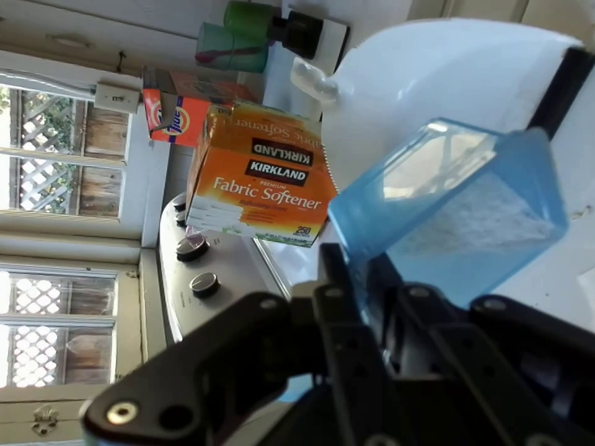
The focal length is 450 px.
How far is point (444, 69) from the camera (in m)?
0.41
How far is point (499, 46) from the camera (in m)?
0.36
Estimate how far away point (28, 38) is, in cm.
122.4
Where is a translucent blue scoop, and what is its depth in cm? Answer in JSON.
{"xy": [453, 206], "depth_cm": 15.3}
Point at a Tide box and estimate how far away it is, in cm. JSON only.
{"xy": [178, 93], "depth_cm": 87.7}
